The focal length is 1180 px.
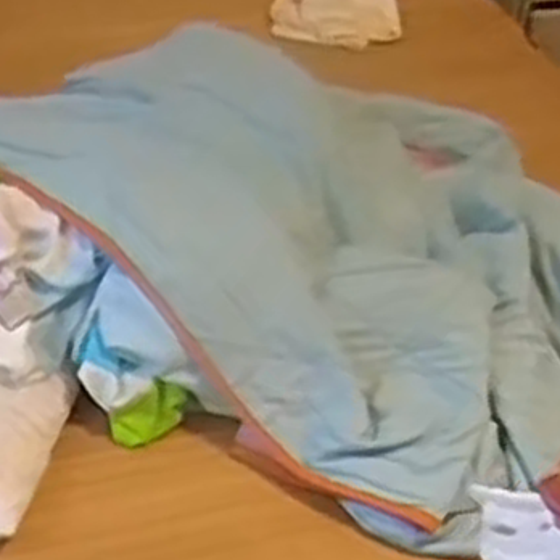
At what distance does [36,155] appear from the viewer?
56.29 inches

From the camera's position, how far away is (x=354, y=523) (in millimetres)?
1271

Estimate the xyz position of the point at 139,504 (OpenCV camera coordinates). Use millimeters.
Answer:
(-154, 246, 1271)

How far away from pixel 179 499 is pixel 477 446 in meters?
0.33

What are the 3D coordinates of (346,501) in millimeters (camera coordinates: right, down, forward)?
(73, 240, 1265)

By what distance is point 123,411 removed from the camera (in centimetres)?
130.8

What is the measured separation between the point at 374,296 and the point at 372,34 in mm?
963

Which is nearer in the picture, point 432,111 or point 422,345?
point 422,345

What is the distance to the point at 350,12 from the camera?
88.54 inches

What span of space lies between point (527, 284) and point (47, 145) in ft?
2.00

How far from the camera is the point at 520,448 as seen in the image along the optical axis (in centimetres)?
131.3

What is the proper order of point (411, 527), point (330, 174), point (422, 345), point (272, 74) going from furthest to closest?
point (272, 74), point (330, 174), point (422, 345), point (411, 527)

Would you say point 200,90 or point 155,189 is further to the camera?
point 200,90

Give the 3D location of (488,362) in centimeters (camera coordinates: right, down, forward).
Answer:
(23.8, 9.5, 134.1)

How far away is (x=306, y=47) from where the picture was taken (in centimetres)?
224.6

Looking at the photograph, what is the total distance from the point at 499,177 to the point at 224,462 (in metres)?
0.60

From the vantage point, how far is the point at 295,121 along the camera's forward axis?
1.56 m

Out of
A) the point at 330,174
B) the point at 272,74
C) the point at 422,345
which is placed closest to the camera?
the point at 422,345

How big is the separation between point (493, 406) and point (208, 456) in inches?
12.85

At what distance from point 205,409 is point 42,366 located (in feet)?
0.62

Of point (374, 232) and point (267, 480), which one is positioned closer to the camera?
point (267, 480)

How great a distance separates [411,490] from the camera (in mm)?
1233

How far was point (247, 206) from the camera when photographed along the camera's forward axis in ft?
4.54
